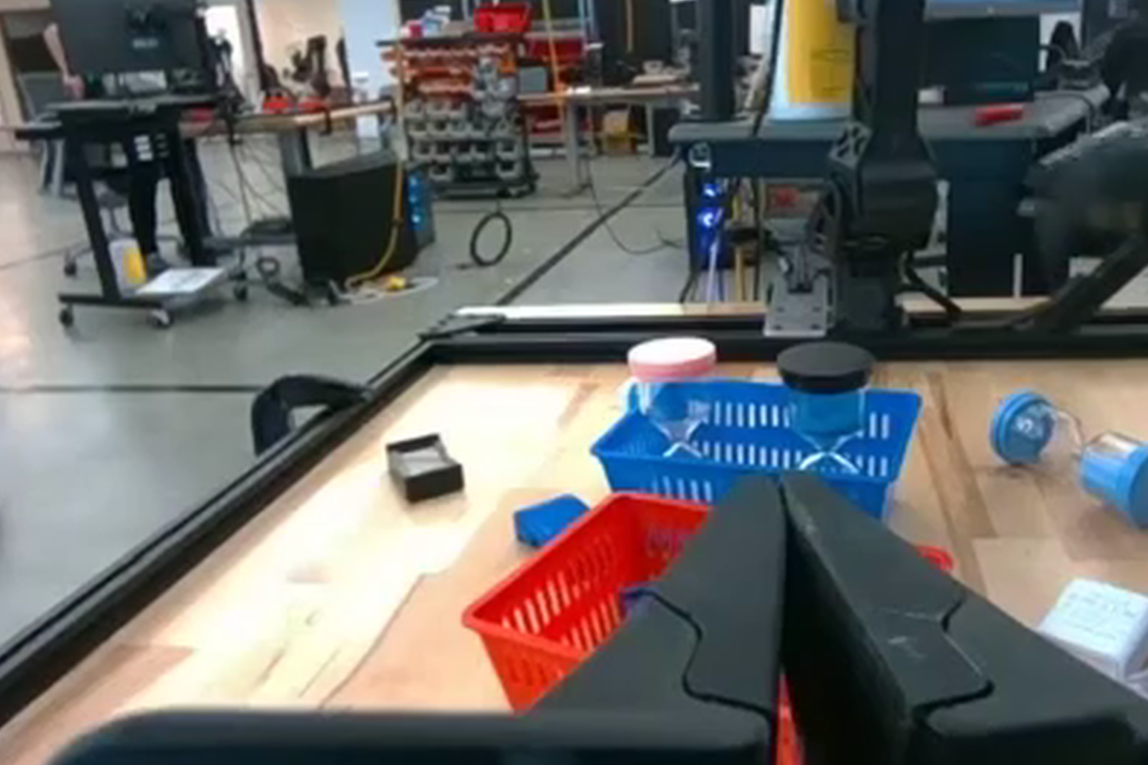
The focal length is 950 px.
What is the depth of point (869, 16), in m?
0.666
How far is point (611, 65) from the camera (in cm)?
518.9
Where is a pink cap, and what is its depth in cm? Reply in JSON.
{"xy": [667, 360], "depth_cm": 46.5}
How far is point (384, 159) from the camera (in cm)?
450.6
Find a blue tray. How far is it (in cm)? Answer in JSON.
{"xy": [746, 442], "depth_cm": 47.1}
